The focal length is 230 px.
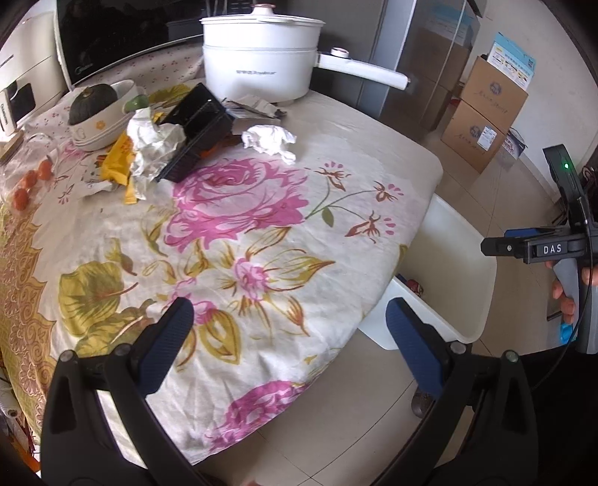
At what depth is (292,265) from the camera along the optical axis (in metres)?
0.210

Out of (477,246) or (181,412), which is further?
(477,246)

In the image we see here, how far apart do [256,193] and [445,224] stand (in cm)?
36.6

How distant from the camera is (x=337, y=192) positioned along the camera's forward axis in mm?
268

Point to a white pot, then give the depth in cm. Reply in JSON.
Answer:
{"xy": [262, 56], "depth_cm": 28.3}

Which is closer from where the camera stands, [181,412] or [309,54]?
[181,412]

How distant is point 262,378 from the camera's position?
16.0cm

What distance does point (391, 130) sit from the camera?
38.3 centimetres

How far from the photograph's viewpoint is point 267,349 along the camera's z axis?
171mm

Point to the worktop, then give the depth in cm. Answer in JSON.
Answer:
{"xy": [262, 224], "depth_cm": 23.2}

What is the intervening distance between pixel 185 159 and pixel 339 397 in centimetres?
51.4

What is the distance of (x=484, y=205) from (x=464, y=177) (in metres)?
0.182

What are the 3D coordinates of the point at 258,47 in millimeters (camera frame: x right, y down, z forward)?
(-48, -294, 268)

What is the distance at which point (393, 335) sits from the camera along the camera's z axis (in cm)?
9.2

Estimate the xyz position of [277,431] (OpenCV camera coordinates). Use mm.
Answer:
(-24, 404, 345)

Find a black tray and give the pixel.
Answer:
(198,131)

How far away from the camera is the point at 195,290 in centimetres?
19.2

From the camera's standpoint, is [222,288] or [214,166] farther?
[214,166]

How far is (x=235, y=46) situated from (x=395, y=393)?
0.758m

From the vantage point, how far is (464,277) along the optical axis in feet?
1.248
